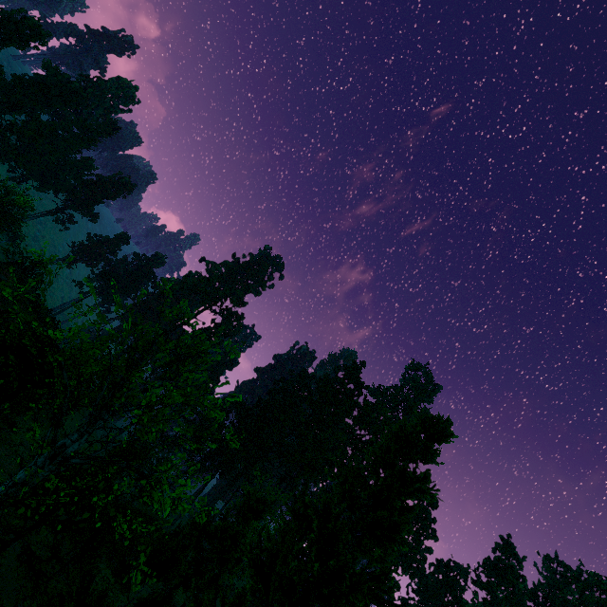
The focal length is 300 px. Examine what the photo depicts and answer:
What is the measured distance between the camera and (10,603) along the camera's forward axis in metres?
16.2

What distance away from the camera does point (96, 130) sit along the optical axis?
6712 cm

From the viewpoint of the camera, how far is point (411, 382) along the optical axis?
61.7m

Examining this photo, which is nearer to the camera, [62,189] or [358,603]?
[358,603]

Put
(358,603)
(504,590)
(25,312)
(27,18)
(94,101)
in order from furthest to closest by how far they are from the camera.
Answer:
(94,101) > (27,18) > (504,590) > (358,603) > (25,312)

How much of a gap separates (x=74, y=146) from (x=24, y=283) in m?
50.0

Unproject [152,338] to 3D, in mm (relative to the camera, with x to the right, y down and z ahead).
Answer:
(-7811, 1788, 15672)

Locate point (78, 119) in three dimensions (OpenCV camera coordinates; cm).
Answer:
(-4922, -4010, 6631)

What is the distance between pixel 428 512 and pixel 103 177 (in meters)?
102

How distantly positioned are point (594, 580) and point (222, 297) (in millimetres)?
82603

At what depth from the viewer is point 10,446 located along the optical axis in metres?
27.4

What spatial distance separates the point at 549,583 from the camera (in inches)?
2009

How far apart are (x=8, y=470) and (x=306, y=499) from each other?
26.5m

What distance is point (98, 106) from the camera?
74.9 meters

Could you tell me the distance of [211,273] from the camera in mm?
75250

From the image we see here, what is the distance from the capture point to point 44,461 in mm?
11234

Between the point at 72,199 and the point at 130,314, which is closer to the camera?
the point at 130,314

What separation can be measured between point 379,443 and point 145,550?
45.5 ft

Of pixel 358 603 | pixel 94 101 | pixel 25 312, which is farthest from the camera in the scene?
pixel 94 101

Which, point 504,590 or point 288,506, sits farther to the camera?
point 504,590

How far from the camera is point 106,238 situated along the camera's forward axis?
78438 millimetres

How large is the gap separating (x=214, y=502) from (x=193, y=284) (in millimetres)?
44236

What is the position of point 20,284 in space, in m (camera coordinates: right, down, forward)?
(-29.94, -2.06, 32.09)
